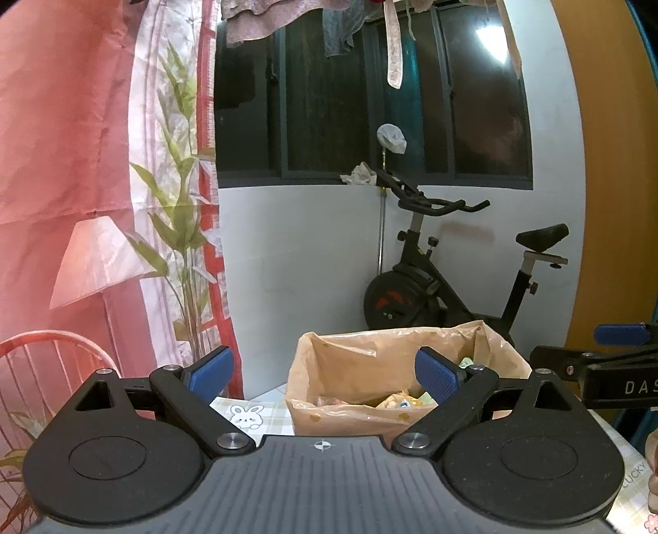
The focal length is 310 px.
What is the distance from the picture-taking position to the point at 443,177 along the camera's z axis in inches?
63.36

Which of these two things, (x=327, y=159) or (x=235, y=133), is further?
(x=327, y=159)

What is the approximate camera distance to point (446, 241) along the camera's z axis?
1568mm

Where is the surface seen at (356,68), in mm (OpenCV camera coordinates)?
(217, -1385, 1686)

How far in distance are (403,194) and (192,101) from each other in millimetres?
965

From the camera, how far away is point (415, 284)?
1438 millimetres

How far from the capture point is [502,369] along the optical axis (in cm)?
36.3

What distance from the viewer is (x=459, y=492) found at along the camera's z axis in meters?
0.04

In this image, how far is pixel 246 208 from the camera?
1223 millimetres

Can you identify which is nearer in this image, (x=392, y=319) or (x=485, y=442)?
(x=485, y=442)

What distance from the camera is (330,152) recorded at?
1.67m

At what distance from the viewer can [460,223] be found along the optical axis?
148.5cm

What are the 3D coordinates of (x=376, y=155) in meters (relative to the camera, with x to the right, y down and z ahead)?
(0.337, -0.784, 1.830)

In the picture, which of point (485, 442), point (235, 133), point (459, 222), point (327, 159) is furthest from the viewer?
point (327, 159)

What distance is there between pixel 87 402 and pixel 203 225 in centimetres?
76.2

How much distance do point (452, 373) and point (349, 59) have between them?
213.3 cm

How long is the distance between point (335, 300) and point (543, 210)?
1.17m

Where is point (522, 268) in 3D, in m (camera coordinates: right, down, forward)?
(0.806, -0.040, 1.061)

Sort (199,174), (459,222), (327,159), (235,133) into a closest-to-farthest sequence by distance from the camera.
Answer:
(199,174), (235,133), (459,222), (327,159)

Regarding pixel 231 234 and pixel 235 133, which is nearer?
pixel 231 234

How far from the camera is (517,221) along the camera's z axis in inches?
49.03

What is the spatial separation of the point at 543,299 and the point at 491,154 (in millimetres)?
786

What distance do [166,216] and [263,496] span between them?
0.67 meters
